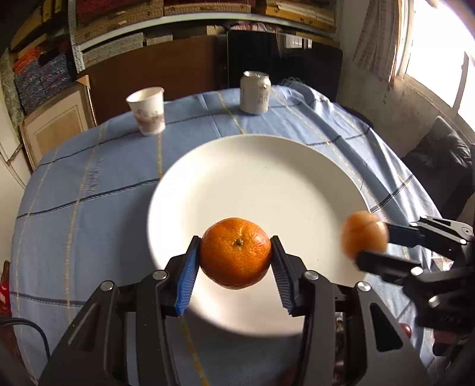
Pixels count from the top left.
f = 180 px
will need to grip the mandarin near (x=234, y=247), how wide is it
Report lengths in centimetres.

~4.2cm

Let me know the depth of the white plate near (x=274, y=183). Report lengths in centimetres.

~24.4cm

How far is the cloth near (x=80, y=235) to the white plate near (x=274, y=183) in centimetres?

~28.7cm

